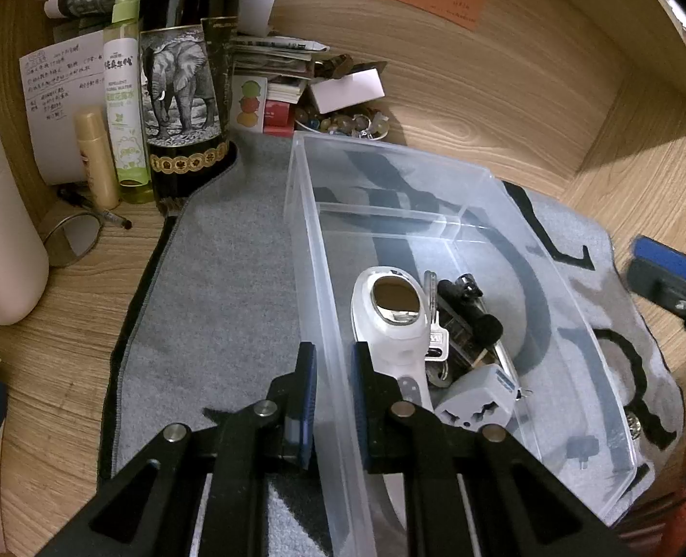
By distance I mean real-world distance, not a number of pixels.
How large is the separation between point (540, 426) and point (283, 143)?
0.323 meters

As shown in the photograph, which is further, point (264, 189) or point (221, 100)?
point (264, 189)

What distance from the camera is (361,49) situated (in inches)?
11.00

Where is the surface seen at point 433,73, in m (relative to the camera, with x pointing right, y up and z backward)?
(0.119, 0.267, -0.306)

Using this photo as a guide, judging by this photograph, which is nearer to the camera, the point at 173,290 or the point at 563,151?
the point at 173,290

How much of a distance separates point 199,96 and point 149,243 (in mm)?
121

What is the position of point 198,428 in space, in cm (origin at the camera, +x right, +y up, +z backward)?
(-7.3, -7.6, -12.4)

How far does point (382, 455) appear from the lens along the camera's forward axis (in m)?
0.064

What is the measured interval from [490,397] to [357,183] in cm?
16.7

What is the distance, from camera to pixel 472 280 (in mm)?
192

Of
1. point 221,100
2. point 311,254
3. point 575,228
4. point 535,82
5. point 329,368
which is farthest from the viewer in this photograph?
point 575,228

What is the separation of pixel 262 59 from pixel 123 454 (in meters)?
0.293

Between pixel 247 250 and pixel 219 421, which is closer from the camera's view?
pixel 219 421

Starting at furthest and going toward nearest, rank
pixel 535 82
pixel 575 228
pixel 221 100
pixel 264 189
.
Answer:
pixel 575 228 → pixel 535 82 → pixel 264 189 → pixel 221 100

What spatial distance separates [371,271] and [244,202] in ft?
0.413

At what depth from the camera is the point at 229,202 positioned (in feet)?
0.713

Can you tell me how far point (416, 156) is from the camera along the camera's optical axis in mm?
199

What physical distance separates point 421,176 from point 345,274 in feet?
0.317

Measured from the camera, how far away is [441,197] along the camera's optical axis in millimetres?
234

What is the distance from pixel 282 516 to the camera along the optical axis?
0.343ft

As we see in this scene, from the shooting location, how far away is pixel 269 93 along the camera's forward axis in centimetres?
22.4

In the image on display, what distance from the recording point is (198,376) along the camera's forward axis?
141 mm

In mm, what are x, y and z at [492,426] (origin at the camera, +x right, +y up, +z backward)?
(41, -40, -67)
